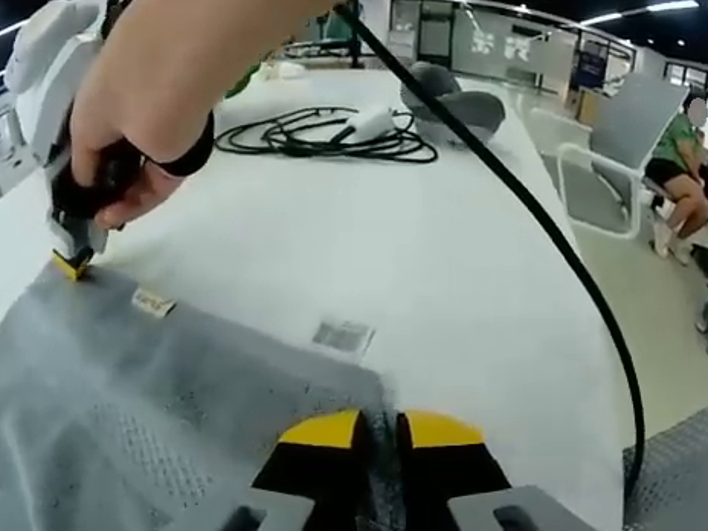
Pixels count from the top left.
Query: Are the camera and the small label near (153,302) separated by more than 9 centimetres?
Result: yes
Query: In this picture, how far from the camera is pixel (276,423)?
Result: 12.0 centimetres
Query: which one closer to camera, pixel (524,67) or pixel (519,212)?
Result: pixel (519,212)
